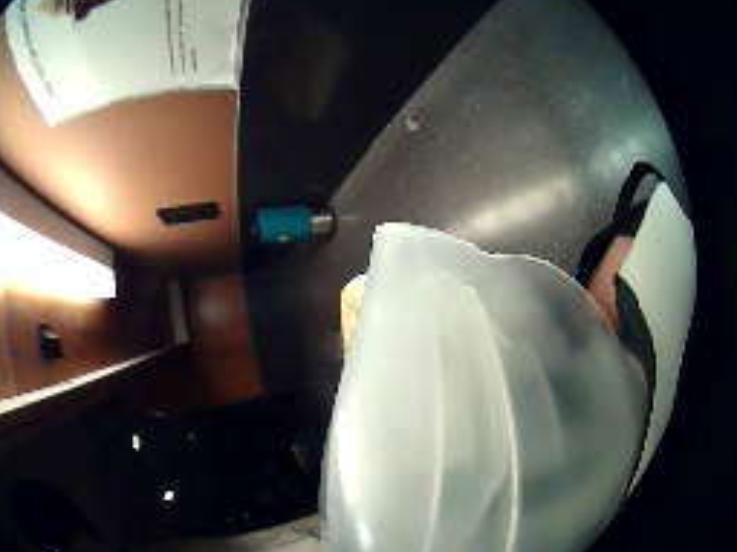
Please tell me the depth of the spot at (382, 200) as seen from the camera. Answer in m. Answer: About 0.358 meters.
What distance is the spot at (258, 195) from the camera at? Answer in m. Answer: Estimated at 0.395 meters.
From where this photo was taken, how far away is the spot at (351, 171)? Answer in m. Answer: Estimated at 0.419 meters.
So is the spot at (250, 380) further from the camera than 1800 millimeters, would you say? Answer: No.
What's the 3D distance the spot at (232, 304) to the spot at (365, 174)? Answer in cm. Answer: Close to 96.7 centimeters.
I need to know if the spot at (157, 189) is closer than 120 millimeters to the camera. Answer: No.
